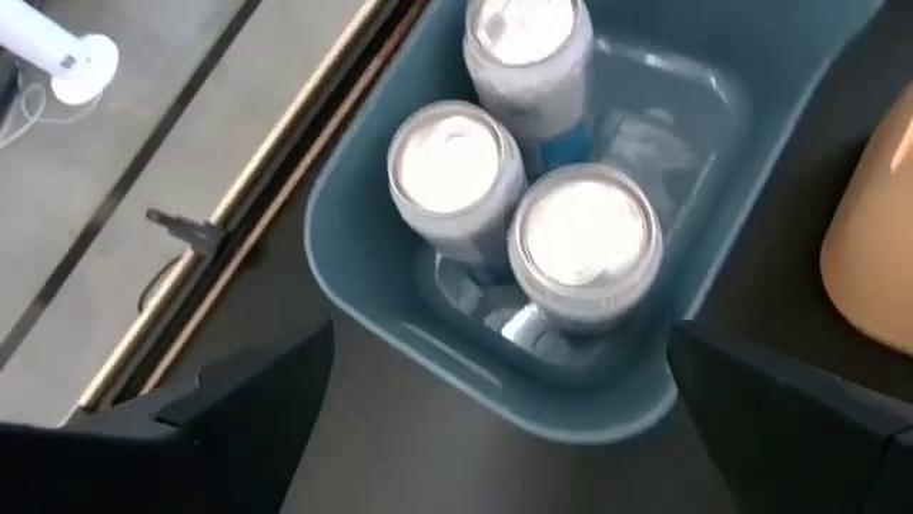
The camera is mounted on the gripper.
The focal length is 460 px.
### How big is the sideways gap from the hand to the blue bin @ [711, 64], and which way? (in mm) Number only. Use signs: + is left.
-158

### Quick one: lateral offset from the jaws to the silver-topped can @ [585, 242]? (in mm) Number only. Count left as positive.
-40

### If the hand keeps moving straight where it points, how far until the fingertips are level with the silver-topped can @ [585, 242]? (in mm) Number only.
81

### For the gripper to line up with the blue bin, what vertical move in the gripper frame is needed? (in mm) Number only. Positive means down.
-75

